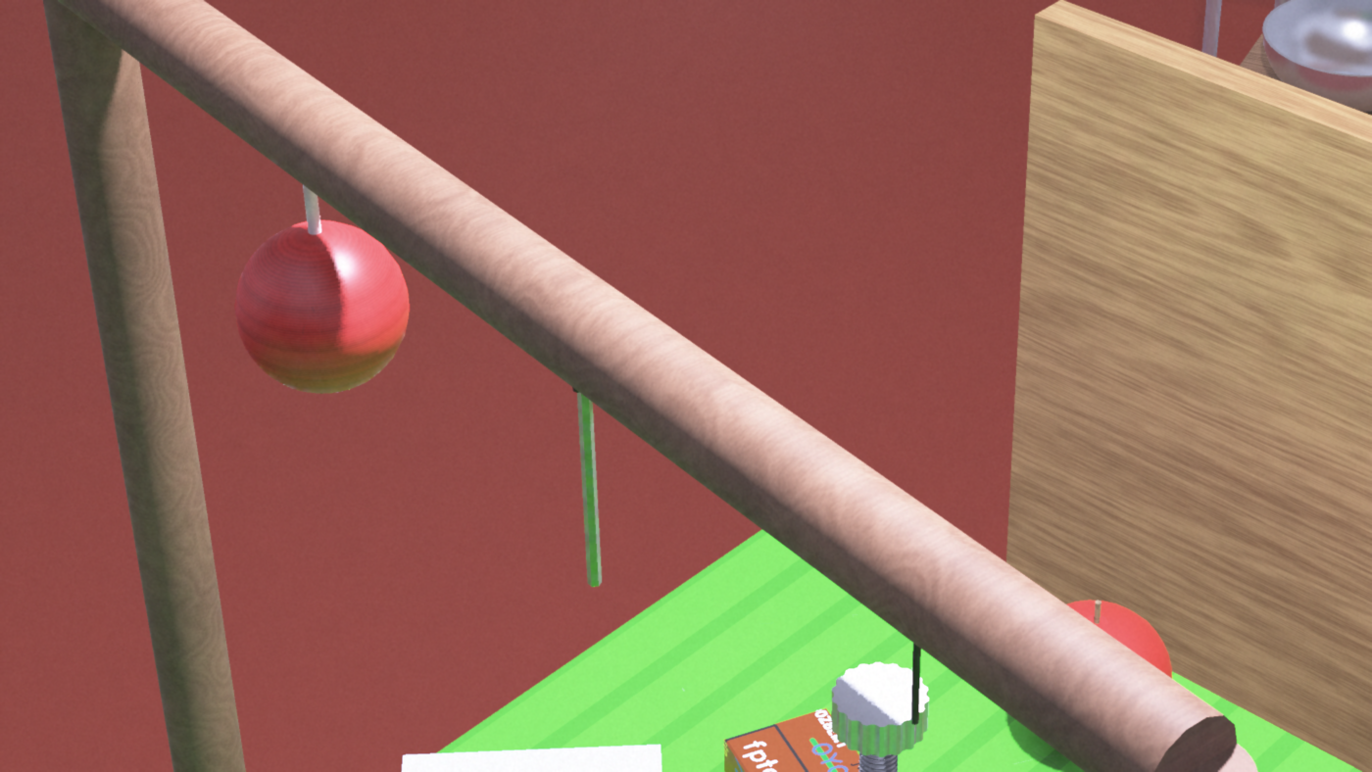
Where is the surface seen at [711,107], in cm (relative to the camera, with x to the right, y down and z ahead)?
(2.9, -30.9, 316.2)

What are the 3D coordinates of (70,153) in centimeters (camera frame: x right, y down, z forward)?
(-16.8, -6.3, 77.8)

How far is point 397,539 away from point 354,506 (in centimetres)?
6.5

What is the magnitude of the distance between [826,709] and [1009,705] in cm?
62.6

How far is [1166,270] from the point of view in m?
1.32

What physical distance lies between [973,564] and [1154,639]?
0.64 m

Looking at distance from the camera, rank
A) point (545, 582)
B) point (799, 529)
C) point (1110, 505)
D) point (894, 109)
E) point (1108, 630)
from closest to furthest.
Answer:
point (799, 529) < point (1108, 630) < point (1110, 505) < point (545, 582) < point (894, 109)

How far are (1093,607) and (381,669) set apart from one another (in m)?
1.32

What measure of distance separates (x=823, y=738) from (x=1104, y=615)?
4.90 inches

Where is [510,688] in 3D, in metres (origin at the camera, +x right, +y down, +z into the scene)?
(-0.146, 0.251, 2.367)

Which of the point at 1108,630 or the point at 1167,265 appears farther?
the point at 1167,265

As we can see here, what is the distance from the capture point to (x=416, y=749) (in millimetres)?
2308

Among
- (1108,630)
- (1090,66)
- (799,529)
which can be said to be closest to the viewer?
(799,529)

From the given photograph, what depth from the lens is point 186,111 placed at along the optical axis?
318.2 centimetres

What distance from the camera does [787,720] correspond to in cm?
112.4

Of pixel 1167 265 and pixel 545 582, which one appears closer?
pixel 1167 265

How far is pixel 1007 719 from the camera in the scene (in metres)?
1.18

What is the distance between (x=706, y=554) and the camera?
250.7 centimetres

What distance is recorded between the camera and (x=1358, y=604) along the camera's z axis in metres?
1.33

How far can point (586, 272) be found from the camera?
23.84 inches

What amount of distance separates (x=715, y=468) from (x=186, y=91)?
0.21 m

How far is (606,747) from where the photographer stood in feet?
3.79
